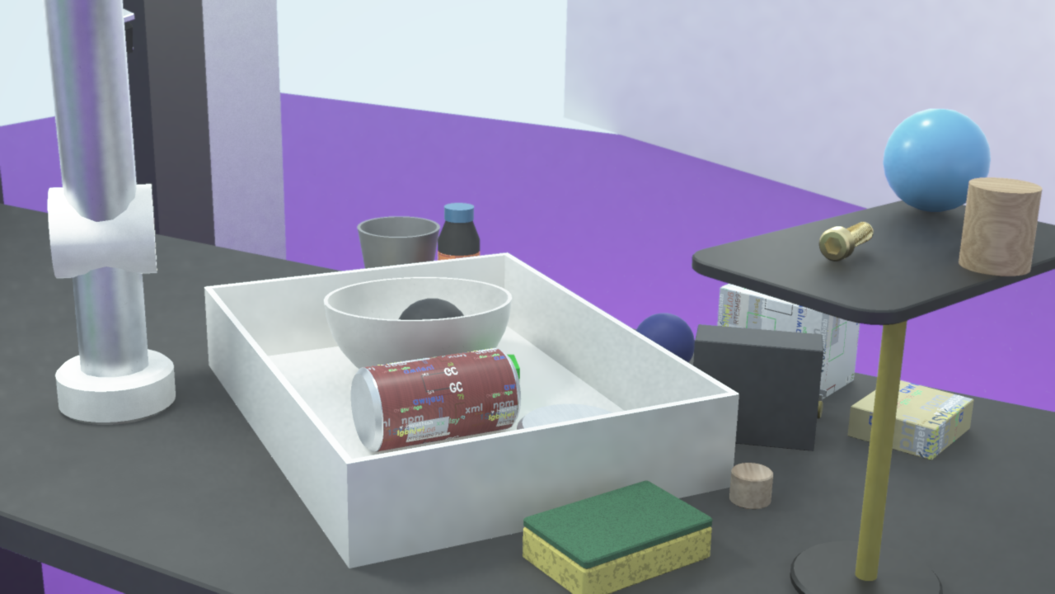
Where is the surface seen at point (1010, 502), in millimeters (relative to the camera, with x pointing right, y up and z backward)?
(357, -151, -965)

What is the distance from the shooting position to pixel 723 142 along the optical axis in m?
5.466

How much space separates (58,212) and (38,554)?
0.270 m

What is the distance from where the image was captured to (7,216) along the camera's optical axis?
1.677 metres

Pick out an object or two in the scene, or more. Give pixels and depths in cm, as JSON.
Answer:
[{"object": "cylinder", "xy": [1000, 226], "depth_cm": 71.1}, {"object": "bowl", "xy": [414, 335], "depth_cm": 106.9}]

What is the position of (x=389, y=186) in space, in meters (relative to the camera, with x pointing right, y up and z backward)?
(-0.527, 0.420, -4.980)

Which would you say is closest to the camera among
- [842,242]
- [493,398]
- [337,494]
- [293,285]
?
[842,242]

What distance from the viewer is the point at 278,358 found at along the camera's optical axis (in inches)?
47.44

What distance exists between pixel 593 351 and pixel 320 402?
240 millimetres

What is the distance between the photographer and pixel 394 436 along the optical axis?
992 millimetres

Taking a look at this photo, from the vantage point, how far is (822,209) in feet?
15.730

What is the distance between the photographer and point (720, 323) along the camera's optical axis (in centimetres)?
119.1

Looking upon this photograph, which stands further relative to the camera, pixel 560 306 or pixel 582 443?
pixel 560 306

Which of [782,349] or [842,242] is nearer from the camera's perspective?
[842,242]

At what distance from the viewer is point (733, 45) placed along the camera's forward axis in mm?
5321

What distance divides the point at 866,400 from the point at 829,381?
7.6cm

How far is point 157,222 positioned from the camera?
2473 mm

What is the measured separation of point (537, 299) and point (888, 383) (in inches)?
19.28
